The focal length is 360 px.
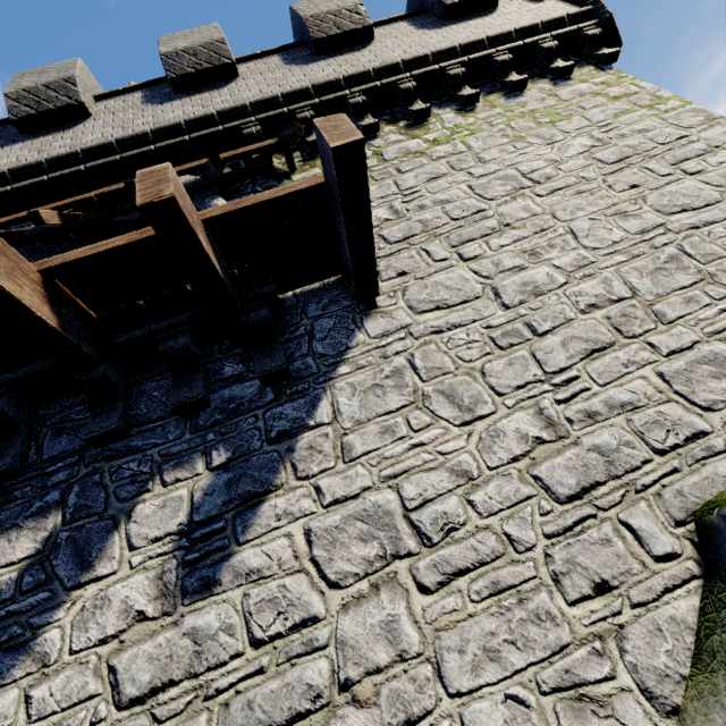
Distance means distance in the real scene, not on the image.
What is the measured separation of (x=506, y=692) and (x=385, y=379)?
2495 millimetres

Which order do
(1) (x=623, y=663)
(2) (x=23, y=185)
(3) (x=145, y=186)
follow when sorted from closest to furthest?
(1) (x=623, y=663) → (3) (x=145, y=186) → (2) (x=23, y=185)

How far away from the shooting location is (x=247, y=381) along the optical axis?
389cm

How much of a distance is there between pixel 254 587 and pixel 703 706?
2.95m

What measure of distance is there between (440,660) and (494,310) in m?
3.20

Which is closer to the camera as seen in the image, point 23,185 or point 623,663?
point 623,663

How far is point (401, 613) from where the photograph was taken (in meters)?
2.63

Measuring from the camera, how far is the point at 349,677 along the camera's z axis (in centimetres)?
247

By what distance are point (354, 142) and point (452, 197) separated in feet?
9.27

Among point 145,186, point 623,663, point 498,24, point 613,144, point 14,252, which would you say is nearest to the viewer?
point 623,663

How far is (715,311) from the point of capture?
3746 millimetres

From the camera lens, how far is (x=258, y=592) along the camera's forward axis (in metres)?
2.80

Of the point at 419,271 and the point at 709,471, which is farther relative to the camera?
the point at 419,271

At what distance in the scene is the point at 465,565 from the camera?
2.75m

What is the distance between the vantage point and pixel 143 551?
10.0 ft

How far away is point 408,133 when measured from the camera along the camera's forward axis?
6.43 m

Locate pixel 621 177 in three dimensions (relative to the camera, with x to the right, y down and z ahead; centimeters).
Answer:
(364, -261, 511)

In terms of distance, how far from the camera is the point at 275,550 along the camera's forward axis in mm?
2949

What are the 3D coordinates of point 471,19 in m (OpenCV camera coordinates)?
(2.35, -7.44, 7.88)

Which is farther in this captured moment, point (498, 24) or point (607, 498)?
point (498, 24)

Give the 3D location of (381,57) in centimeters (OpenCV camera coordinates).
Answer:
(37, -610, 725)

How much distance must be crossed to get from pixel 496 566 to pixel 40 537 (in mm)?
3888

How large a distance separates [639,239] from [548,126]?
9.74 feet
